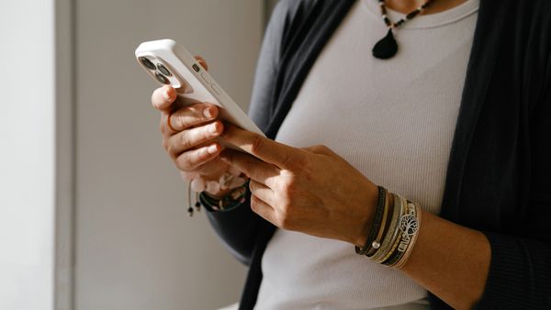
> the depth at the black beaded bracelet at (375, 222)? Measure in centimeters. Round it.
65 cm
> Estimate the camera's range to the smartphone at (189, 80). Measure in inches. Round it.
24 in
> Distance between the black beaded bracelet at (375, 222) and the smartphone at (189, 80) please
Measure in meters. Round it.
0.19 m
